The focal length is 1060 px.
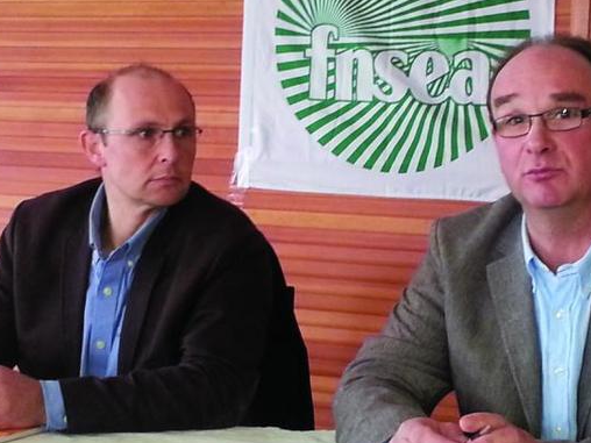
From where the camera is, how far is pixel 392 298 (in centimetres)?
327

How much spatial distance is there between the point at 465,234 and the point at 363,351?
29cm

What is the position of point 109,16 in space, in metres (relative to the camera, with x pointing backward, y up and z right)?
(-3.58, 0.69, -0.63)

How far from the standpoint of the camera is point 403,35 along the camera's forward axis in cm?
322

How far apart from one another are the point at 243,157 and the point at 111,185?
1.09 meters

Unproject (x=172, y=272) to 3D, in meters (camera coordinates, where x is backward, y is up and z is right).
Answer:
(-2.19, -0.11, -0.25)

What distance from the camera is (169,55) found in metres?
3.52

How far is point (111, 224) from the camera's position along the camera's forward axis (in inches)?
92.1

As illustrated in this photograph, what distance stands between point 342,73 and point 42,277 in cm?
133

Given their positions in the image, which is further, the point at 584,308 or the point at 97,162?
the point at 97,162

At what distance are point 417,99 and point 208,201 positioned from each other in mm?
1076

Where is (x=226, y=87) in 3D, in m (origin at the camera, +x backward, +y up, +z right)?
(-3.44, 0.44, -0.23)

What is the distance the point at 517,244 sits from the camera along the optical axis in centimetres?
190

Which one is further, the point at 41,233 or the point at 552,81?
the point at 41,233

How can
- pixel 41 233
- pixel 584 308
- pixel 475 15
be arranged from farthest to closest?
pixel 475 15, pixel 41 233, pixel 584 308

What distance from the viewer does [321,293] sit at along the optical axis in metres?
3.36

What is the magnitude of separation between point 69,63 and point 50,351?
165 cm

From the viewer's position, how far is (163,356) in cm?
213

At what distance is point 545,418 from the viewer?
1.80m

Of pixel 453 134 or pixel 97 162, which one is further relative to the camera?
pixel 453 134

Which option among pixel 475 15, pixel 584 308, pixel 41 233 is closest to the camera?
pixel 584 308

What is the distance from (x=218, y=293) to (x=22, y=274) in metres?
0.47

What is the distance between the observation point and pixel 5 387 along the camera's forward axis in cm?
174
